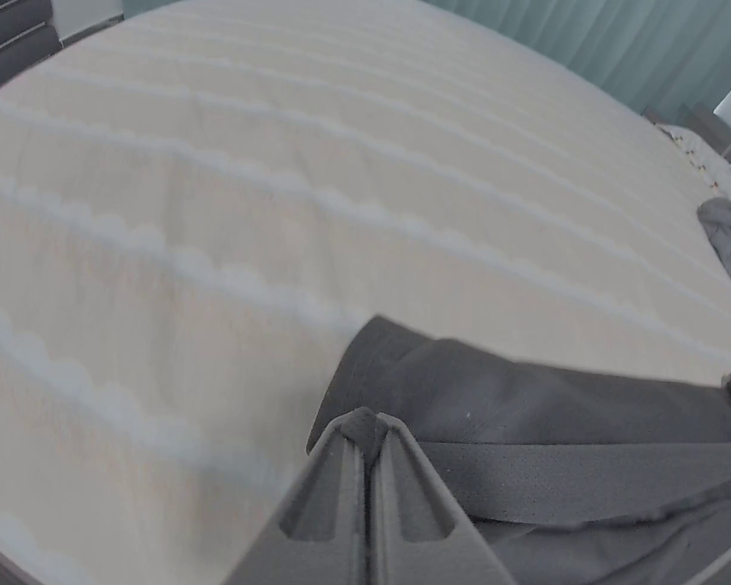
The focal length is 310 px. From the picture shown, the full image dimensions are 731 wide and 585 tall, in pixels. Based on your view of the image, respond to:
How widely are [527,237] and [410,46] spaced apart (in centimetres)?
40.3

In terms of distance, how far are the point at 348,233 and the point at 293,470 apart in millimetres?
126

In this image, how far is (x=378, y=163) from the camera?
220mm

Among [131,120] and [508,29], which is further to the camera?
[508,29]

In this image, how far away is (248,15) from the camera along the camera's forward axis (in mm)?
354

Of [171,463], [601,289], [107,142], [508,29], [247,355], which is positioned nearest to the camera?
[171,463]

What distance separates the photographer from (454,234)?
0.662 feet

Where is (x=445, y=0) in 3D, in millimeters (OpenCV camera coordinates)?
(344, -1218, 935)

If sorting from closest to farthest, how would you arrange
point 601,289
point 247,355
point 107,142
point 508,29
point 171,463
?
point 171,463 → point 247,355 → point 107,142 → point 601,289 → point 508,29

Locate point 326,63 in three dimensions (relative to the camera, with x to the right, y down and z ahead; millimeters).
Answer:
(-46, -263, 297)

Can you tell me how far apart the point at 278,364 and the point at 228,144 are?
0.160 meters

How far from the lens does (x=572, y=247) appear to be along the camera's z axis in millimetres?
232

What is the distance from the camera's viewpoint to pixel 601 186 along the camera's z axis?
1.043ft

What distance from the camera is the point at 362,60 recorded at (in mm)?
323

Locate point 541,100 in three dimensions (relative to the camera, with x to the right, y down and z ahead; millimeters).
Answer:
(316, -334, 437)

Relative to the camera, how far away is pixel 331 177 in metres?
0.199

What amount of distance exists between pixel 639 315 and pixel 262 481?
0.304 meters

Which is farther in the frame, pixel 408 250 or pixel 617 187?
pixel 617 187

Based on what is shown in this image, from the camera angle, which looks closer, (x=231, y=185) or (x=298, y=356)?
(x=298, y=356)

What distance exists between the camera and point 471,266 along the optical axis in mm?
191

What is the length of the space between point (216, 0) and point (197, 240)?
0.599m

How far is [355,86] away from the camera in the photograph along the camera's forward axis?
0.279 m

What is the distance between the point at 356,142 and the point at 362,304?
0.141m
